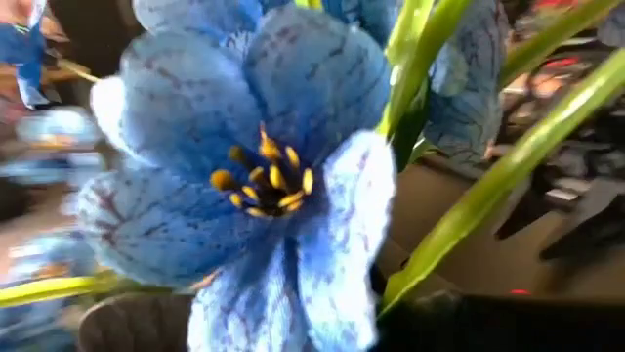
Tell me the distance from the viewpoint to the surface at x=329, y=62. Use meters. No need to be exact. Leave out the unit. 0.07
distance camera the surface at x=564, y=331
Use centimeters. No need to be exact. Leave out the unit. 4
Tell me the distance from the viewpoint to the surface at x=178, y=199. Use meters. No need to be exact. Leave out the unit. 0.07
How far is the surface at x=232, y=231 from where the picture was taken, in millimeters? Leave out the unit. 75
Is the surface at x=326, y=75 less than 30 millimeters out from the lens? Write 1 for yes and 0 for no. 0
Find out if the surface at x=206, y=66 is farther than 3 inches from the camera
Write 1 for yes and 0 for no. 0
